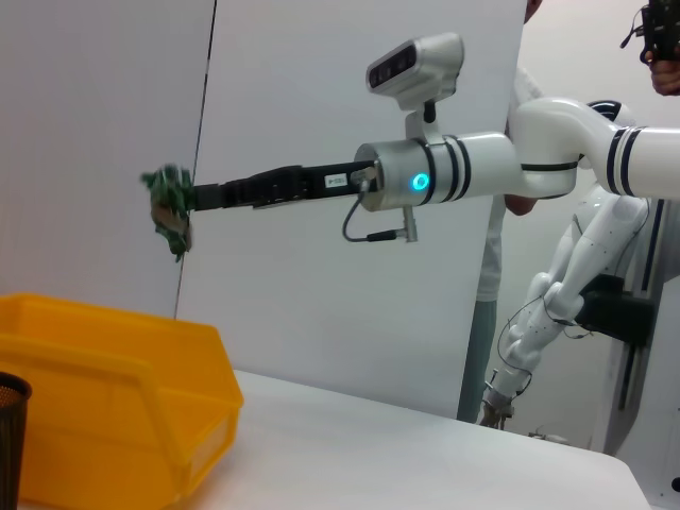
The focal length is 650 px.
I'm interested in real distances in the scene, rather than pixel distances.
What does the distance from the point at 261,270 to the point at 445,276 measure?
24.7cm

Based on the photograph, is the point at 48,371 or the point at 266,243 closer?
the point at 48,371

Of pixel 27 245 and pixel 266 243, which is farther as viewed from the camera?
pixel 266 243

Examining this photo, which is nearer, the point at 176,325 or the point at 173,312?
the point at 176,325

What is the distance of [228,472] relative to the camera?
56.7 centimetres

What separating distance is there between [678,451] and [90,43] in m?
1.487

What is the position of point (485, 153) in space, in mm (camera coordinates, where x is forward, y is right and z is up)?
(589, 138, 95)

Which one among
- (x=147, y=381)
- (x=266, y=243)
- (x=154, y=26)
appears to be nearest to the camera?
(x=147, y=381)

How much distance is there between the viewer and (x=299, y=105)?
0.856 meters

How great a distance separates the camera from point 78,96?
64.6 cm

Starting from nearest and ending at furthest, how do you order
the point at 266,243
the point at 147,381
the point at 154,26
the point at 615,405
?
the point at 147,381, the point at 154,26, the point at 266,243, the point at 615,405

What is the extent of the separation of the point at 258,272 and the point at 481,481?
0.401 metres

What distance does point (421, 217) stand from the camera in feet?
2.736

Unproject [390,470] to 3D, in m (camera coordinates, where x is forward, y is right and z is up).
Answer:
(0.626, 0.055, -0.205)

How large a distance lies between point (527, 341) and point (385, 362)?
4.055 feet

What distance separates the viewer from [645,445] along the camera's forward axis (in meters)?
1.535

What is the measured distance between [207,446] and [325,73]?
53.1cm

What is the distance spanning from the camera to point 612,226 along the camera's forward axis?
1.798m

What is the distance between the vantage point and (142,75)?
74.2cm

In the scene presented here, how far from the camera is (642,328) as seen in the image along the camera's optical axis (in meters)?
1.771

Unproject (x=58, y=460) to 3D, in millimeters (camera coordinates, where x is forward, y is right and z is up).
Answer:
(453, -190, -141)

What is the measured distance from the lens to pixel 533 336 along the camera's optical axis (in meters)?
1.954

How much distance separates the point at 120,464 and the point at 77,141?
347 millimetres
